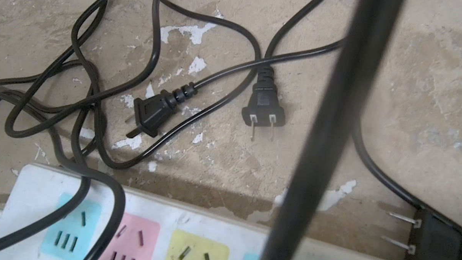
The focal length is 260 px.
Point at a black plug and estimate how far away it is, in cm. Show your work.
Location: (263, 112)
Endpoints: (242, 110), (278, 100)
Size in the image = sqrt((278 - 242)**2 + (110 - 100)**2) = 37 px
Actual size ~ 2.4 cm
Depth = focal length * actual size / size in the image = 260 * 2.4 / 37 = 16.9 cm
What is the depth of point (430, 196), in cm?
14.3
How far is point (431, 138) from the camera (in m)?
0.15
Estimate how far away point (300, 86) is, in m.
0.18
